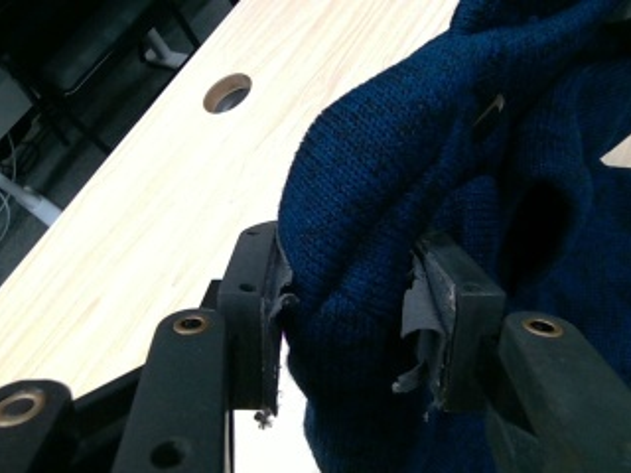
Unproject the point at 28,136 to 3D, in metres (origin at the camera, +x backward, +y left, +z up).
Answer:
(-1.741, 1.197, 0.416)

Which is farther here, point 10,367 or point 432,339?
point 10,367

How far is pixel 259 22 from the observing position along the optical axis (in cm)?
43.7

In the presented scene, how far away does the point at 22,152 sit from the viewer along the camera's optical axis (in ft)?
5.631

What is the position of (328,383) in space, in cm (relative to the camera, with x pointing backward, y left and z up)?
(-9.1, -0.3, -3.1)

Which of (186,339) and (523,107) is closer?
(186,339)

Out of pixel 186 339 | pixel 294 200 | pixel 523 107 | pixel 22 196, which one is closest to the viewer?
pixel 186 339

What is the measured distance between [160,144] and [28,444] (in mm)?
376

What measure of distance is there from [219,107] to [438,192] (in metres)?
0.356

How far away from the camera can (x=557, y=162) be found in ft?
0.324

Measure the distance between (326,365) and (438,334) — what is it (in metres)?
0.025

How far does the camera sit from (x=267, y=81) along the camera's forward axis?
38.2 cm

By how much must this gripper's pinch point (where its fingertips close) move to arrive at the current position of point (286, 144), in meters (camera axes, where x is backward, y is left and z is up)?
(-0.220, 0.029, 0.079)

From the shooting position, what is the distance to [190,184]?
1.145 ft

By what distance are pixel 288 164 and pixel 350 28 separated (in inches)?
5.97

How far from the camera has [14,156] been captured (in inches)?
64.29

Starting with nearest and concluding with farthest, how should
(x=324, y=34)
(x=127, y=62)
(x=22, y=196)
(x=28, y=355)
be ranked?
(x=28, y=355) < (x=324, y=34) < (x=22, y=196) < (x=127, y=62)

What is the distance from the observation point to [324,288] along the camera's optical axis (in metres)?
0.086

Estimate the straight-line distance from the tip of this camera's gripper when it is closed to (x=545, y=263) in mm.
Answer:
58

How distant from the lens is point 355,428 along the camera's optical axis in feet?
0.316

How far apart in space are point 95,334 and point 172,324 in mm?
277

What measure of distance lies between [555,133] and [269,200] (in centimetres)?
22.8

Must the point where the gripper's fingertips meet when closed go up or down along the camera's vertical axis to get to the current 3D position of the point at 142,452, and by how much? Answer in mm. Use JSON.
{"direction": "down", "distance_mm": 16}

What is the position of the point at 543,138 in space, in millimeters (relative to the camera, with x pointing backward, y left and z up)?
(-100, -53, 23)

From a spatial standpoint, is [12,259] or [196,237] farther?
[12,259]

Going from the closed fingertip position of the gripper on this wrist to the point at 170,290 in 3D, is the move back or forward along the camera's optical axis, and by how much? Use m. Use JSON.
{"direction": "forward", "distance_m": 0.186}

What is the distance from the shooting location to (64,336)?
31.2cm
